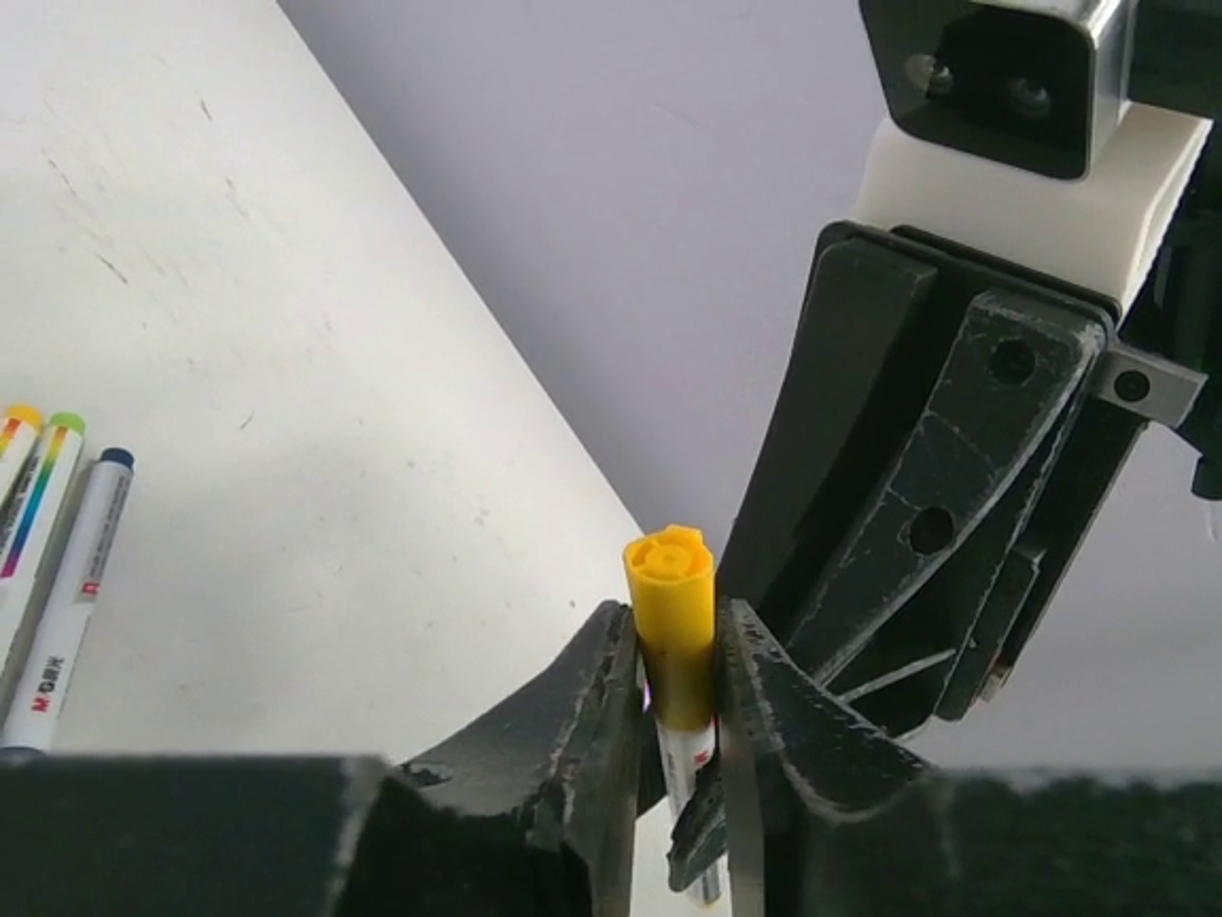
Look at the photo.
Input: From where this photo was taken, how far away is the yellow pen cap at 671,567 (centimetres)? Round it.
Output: 11 centimetres.
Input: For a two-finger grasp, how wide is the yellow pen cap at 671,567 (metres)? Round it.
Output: 0.01 metres.
